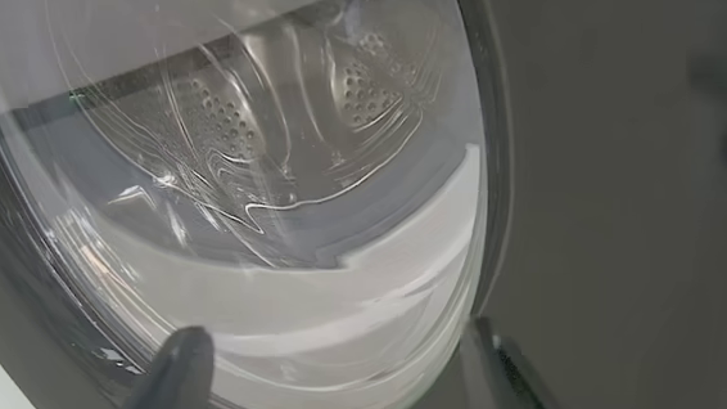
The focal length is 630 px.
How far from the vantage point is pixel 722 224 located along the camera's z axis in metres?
0.127

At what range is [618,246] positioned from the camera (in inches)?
5.69

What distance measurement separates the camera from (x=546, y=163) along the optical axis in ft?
0.486

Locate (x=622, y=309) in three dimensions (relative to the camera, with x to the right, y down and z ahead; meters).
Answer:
(0.060, 0.025, 0.148)

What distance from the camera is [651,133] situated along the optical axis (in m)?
0.130

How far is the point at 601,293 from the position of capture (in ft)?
0.494

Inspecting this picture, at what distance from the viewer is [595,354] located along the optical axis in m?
0.155

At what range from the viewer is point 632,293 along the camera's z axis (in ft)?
0.476

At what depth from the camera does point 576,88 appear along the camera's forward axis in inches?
5.38

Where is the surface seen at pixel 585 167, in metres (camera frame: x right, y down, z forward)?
(0.050, -0.008, 0.143)

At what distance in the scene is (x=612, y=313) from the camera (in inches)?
5.91
